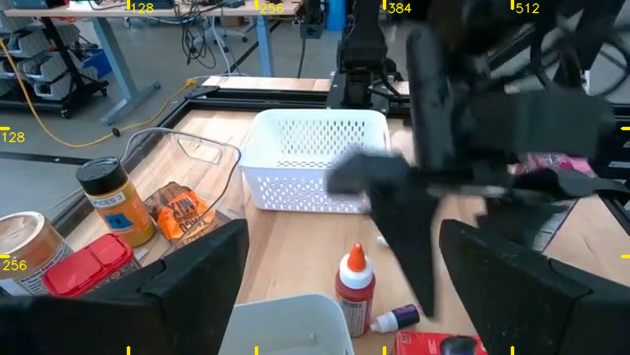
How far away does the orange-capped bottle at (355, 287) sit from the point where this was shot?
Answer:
Approx. 261 mm
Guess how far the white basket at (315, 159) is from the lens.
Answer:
Approx. 540 mm
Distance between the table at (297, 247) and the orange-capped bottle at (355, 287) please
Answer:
Approx. 150 mm
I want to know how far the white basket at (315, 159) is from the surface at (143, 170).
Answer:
Approx. 292 mm
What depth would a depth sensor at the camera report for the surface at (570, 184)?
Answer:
Approx. 212 mm
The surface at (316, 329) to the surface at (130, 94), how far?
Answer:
Approx. 3006 mm
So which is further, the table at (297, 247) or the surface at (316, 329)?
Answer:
The table at (297, 247)
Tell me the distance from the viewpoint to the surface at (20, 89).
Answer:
Approx. 2419 mm
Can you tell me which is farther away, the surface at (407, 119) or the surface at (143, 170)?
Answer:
The surface at (407, 119)
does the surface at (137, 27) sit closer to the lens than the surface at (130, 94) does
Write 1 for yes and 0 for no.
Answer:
0
